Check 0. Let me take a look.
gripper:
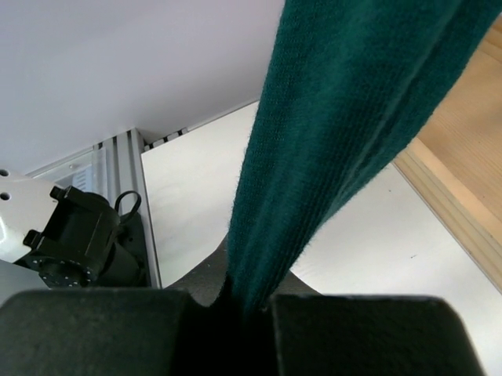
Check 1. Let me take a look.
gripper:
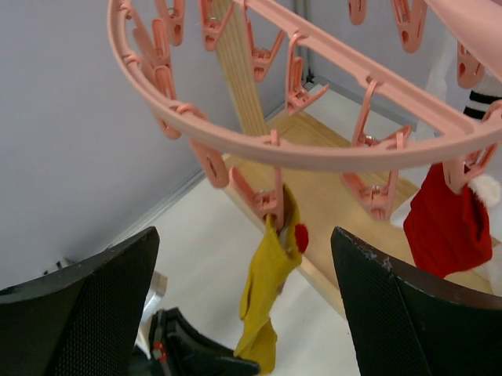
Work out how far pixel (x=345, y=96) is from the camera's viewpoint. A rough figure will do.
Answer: Roughly 0.73m
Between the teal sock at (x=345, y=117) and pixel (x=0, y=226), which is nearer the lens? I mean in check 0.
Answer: The teal sock at (x=345, y=117)
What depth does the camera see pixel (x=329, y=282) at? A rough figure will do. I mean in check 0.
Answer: Roughly 0.33m
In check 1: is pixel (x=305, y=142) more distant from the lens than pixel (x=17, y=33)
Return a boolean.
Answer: True
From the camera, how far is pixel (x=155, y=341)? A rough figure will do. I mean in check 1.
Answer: Roughly 0.30m
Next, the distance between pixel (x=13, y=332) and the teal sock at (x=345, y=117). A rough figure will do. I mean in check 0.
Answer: Roughly 0.06m
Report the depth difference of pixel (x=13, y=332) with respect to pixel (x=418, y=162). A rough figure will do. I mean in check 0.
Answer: Roughly -0.30m
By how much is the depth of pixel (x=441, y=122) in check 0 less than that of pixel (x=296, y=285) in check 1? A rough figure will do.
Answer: 0.12m
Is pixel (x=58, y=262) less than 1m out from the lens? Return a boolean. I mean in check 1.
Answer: True
